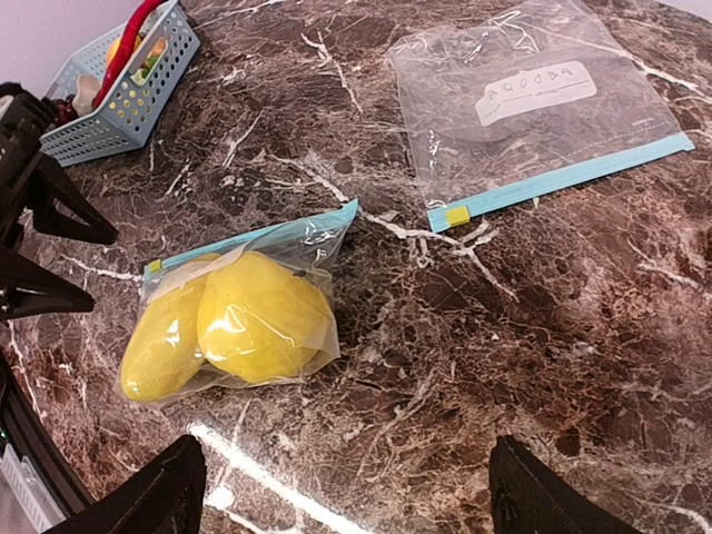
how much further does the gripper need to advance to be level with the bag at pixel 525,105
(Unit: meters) 0.212
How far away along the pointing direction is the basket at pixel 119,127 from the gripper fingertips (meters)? 0.328
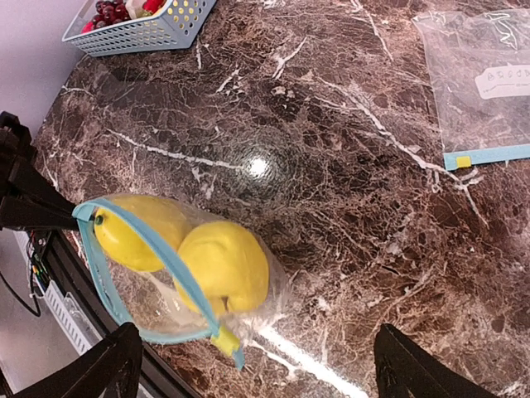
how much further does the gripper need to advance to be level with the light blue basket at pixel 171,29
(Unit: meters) 0.320
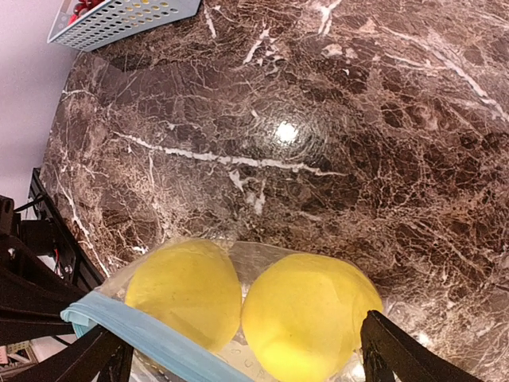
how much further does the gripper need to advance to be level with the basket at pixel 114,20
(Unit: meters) 0.270
